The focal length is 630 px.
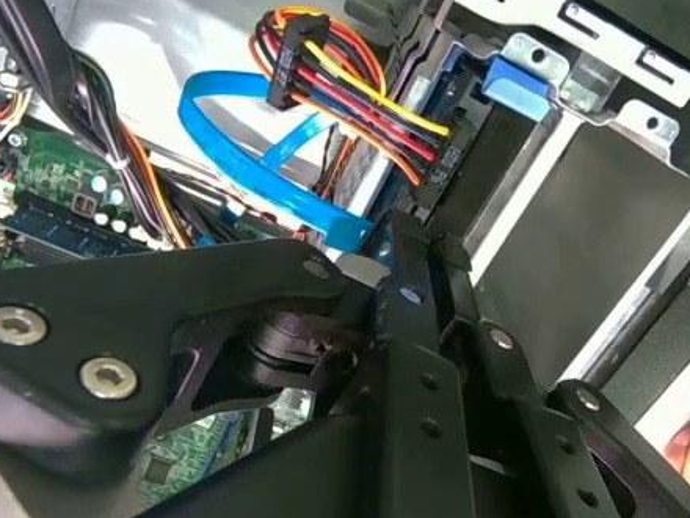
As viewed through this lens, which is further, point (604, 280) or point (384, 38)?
point (384, 38)

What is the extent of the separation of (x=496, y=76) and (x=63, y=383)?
12.4cm

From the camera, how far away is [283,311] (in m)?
0.10

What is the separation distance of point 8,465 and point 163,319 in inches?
0.97

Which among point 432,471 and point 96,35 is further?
point 96,35

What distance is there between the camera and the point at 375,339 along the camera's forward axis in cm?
10.1

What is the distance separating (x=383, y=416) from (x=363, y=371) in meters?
0.02

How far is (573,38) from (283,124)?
20.1cm

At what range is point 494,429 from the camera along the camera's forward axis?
0.335 ft

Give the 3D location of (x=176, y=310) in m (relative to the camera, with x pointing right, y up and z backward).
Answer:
(-0.023, -0.007, -0.085)

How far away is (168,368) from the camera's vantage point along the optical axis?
0.08 meters

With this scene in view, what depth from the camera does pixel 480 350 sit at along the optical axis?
0.12 metres

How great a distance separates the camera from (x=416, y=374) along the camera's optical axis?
0.09 m

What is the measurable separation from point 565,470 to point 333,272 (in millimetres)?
53

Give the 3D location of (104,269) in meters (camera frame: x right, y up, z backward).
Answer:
(-0.032, -0.001, -0.086)

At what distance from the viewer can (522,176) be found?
0.17 meters

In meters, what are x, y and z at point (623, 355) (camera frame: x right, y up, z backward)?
(0.080, -0.028, -0.173)

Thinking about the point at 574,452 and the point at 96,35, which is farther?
the point at 96,35

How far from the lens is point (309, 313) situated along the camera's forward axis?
10.7cm

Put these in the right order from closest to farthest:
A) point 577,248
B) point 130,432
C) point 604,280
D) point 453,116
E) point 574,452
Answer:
1. point 130,432
2. point 574,452
3. point 453,116
4. point 604,280
5. point 577,248

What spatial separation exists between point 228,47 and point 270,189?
0.18 m

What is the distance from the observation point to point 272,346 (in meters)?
0.11

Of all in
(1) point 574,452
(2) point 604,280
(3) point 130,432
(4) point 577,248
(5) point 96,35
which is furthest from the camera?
(5) point 96,35
